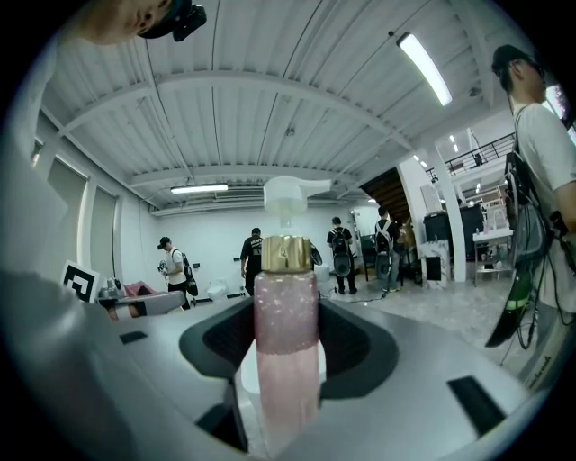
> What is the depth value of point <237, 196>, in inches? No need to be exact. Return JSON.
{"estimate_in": 131}
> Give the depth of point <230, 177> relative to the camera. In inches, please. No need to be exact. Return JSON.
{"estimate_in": 115}
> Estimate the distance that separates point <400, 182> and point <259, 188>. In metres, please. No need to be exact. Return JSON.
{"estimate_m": 4.08}
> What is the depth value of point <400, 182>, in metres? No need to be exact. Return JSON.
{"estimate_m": 3.26}
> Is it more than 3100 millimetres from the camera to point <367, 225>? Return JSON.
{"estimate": true}
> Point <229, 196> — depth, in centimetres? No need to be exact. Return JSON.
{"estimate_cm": 327}
